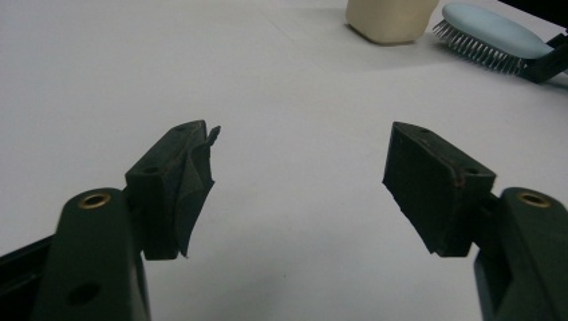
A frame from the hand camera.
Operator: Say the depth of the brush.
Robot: about 31.1 cm
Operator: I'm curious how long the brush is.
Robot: about 10.8 cm
